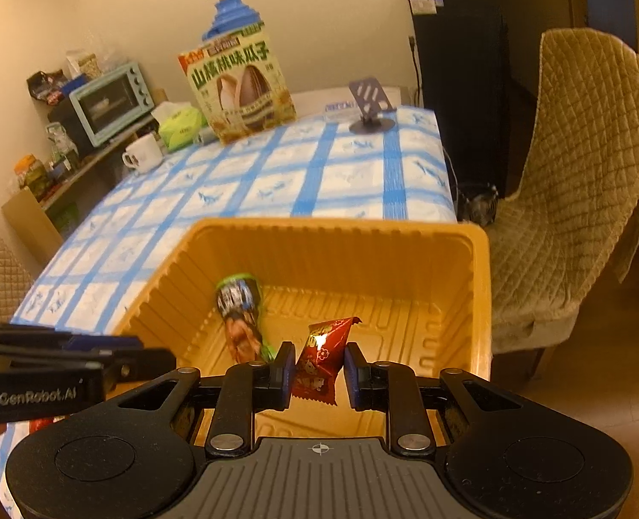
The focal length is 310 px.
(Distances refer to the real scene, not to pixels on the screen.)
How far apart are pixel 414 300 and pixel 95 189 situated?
1738 millimetres

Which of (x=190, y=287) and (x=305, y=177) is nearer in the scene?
(x=190, y=287)

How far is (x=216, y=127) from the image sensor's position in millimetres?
656

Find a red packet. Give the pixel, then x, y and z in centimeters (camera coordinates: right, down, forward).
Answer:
(321, 358), at (0.1, 4.2, 13.3)

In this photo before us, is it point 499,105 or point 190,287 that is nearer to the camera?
point 190,287

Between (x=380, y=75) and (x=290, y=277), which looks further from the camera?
(x=380, y=75)

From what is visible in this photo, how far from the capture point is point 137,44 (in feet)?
3.710

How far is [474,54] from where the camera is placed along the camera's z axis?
2.399ft

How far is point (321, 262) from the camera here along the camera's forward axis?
279mm

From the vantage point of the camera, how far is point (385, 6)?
91.1 cm

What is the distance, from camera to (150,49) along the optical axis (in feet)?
3.812

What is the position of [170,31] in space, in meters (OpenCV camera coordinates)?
(-0.694, -1.078, 1.094)

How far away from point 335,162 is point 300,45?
95.0 centimetres

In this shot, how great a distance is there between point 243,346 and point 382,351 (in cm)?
11.0

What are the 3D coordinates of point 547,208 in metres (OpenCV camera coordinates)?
(0.585, -0.139, 0.665)

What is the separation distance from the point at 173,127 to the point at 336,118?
1.520 ft

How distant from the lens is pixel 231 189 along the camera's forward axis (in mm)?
504

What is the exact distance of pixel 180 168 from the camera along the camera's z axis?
0.670m
